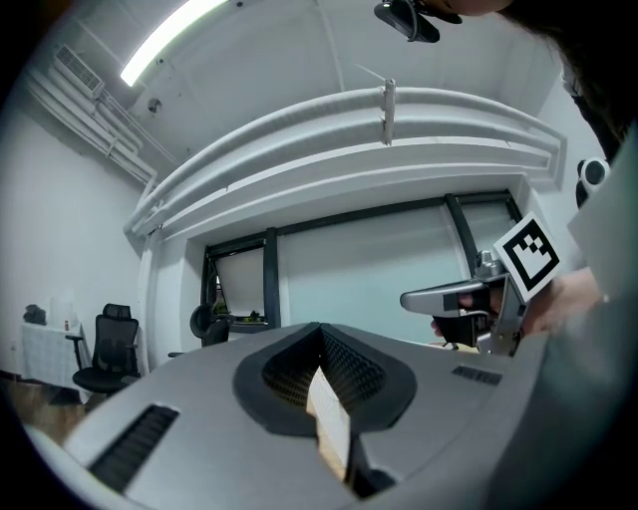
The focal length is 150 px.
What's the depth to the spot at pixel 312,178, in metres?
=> I'd estimate 1.120 m.
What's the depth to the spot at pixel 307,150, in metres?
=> I'd estimate 0.864 m.
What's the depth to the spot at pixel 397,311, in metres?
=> I'd estimate 1.048 m.
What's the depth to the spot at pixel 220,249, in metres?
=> I'd estimate 1.530 m.
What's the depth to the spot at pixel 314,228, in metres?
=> I'd estimate 1.391 m.
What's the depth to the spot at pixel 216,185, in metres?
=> I'd estimate 1.002 m.
